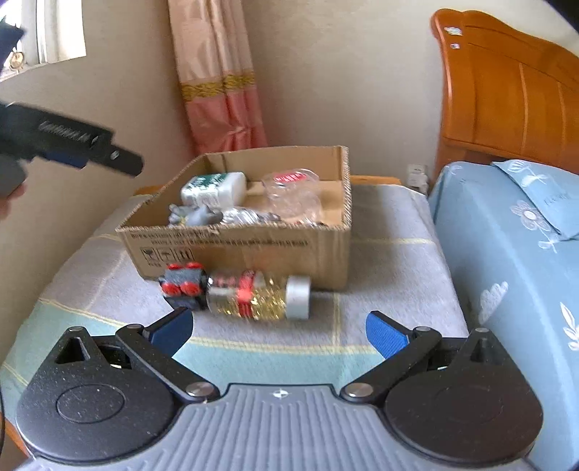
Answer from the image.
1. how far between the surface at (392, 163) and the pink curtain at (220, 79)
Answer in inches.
30.6 in
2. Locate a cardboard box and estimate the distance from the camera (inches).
(231, 249), 9.9 in
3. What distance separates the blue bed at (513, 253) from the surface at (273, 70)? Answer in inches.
39.9 in
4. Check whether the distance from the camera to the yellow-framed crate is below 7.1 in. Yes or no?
not in this picture
